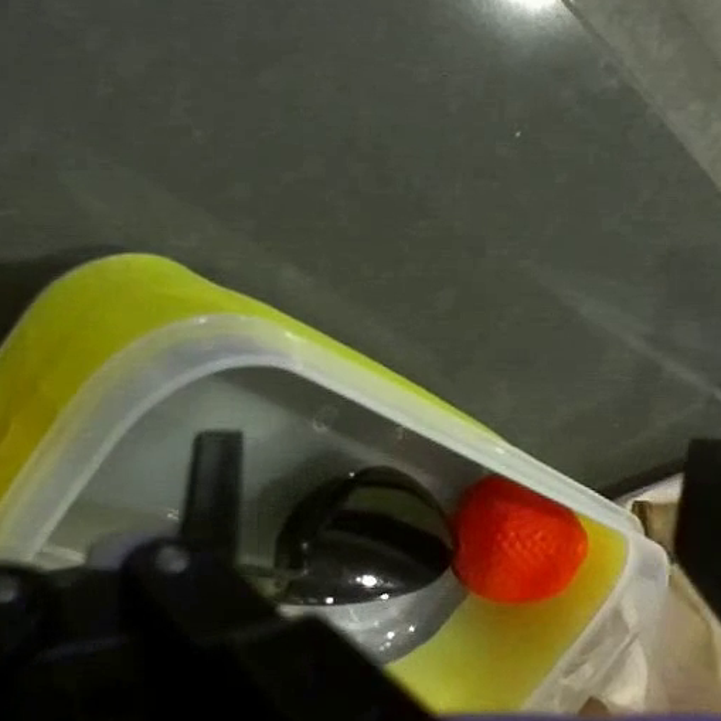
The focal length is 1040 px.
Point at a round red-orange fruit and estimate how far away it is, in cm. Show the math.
Pixel: (523, 540)
Edges: (455, 519), (572, 575)
Size in pixels = √((572 - 455)² + (575 - 519)²) = 130 px
Actual size ≈ 4.4 cm
Depth = focal length × actual size / size in pixels = 1040 × 4.4 / 130 = 35.2 cm
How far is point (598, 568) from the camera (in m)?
0.354
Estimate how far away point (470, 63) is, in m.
0.286
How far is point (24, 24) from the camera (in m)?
0.222
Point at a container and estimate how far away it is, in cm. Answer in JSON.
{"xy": [145, 356], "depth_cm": 20.3}
